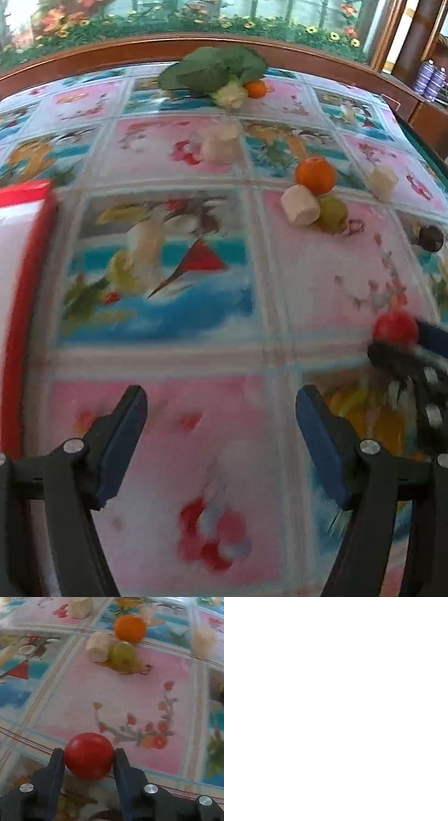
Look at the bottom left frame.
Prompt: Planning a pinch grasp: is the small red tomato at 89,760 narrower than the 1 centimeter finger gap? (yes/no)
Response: No

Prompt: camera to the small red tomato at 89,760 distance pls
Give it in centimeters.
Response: Depth: 10.6 centimeters.

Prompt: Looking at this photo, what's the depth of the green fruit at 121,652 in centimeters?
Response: About 16.3 centimeters.

